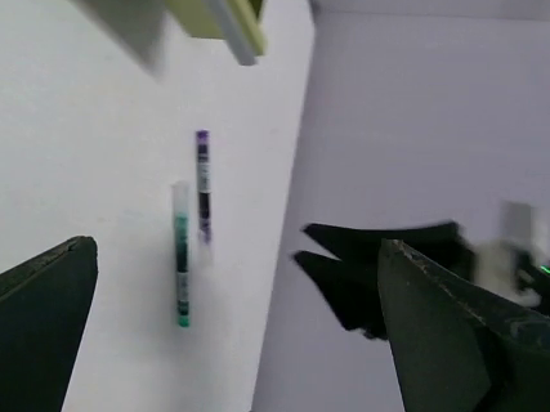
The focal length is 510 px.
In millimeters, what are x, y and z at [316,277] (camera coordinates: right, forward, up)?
(33, 408, -57)

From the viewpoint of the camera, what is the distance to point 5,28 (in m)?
0.22

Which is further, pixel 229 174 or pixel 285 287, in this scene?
pixel 285 287

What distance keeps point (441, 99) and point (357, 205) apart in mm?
238

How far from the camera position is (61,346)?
122 millimetres

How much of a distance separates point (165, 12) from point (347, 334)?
627 millimetres

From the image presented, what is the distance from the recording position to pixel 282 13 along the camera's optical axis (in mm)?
677

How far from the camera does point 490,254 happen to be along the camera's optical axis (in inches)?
14.43

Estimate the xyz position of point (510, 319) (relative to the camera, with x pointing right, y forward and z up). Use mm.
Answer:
(40, 87, -19)

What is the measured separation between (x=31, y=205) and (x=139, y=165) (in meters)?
0.11

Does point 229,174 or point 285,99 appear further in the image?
point 285,99

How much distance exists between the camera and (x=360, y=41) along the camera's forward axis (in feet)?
3.10

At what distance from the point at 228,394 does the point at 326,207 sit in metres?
0.37

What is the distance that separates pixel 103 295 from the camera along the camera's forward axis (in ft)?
1.10

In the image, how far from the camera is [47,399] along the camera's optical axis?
11.4 centimetres

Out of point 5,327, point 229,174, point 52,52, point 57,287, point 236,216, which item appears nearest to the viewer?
point 5,327

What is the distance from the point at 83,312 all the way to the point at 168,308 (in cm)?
31.1

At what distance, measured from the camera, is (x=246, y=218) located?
2.084ft

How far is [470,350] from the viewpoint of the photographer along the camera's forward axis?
3.44 inches

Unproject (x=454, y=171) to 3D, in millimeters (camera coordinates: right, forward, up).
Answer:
(302, 865, 58)

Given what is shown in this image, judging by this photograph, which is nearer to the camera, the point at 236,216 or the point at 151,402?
the point at 151,402

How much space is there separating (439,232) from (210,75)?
244mm

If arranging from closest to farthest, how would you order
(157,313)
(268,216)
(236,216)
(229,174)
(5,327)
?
(5,327)
(157,313)
(229,174)
(236,216)
(268,216)
